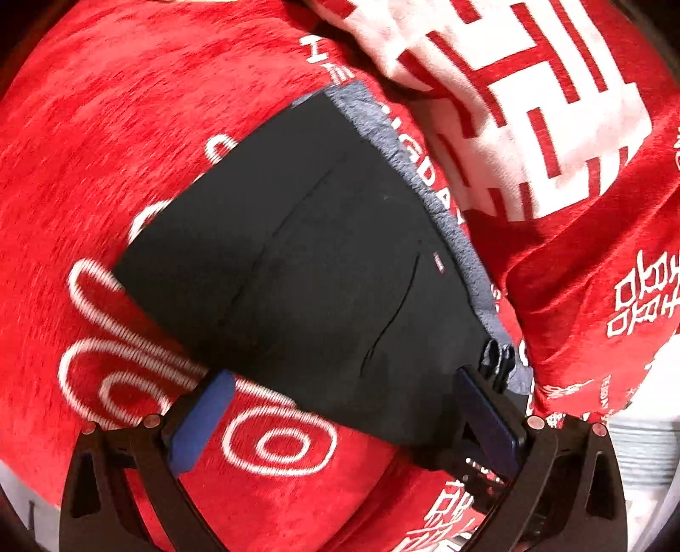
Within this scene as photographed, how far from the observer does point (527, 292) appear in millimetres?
365

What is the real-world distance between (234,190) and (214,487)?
15.3 centimetres

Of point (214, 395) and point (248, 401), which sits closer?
point (214, 395)

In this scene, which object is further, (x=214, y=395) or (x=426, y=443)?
(x=426, y=443)

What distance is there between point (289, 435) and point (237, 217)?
0.387 feet

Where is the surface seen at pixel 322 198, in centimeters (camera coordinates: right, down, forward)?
(-1.0, -4.6, 12.7)

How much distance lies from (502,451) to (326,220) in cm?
12.6

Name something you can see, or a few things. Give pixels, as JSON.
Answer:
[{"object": "red blanket", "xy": [84, 128]}]

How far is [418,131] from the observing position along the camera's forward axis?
22.8 cm

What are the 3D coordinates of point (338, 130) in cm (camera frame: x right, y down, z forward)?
(-0.2, -8.9, 12.7)

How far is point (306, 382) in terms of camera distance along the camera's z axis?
12.6 centimetres

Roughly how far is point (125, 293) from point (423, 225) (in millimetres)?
178

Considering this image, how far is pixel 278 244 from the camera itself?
0.116 m

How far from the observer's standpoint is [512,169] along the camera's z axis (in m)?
0.204

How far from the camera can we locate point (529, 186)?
0.683ft

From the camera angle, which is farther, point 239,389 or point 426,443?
point 426,443

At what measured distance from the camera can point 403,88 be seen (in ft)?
0.674

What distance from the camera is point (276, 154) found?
11.3cm
